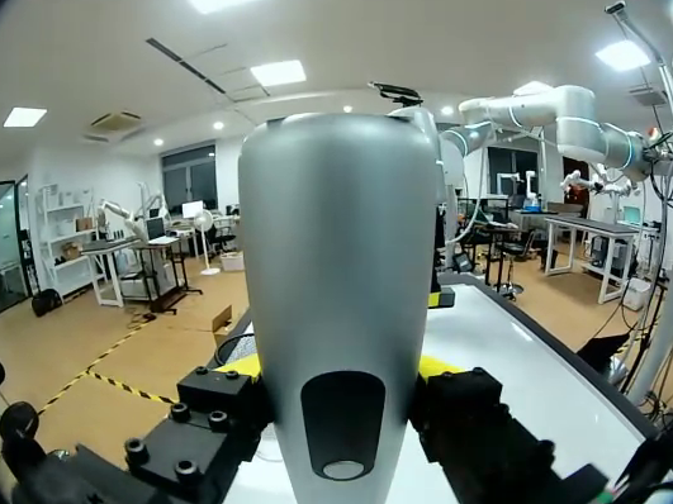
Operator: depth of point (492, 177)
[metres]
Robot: 4.911 m
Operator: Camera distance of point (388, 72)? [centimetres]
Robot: 289.8 cm
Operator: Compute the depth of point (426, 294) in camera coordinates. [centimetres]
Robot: 7.7 cm
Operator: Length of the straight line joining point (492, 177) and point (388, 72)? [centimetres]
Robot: 342.7 cm
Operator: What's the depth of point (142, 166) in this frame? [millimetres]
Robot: 4757 mm
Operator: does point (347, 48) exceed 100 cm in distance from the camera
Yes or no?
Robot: yes
